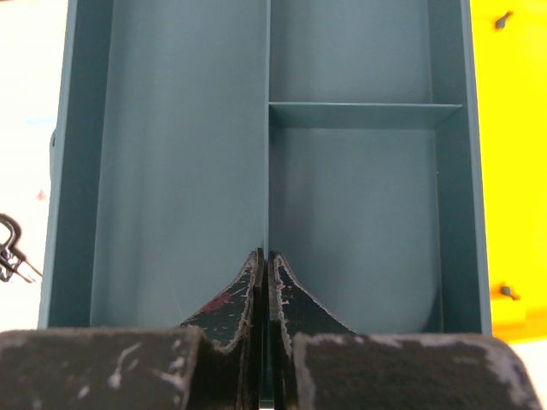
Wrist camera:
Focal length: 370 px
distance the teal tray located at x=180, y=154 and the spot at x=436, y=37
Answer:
0.126m
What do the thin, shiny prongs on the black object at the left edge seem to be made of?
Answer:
Metal
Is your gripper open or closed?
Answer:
Your gripper is closed, with its fingertips together.
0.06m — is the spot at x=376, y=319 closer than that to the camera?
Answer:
No
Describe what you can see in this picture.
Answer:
An empty grey-teal tray split into compartments sits below the gripper, with a bright yellow object to its right and a small black object on a pale surface to its left.
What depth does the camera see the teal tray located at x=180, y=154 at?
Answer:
0.162m
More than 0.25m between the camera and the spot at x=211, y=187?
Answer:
No
